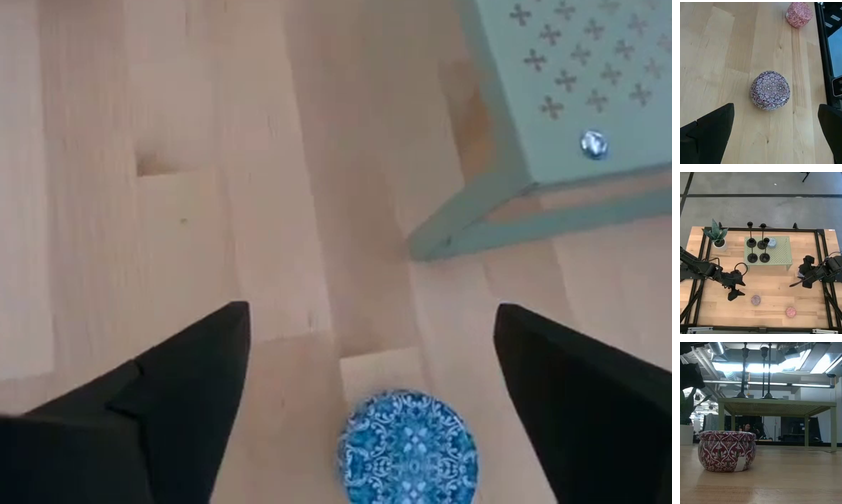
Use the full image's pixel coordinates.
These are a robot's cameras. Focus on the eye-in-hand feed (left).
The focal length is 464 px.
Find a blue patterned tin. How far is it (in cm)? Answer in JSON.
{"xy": [408, 447], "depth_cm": 20.1}
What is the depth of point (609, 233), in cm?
28.0
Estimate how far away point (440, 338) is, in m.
0.251
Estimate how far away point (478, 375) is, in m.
0.249
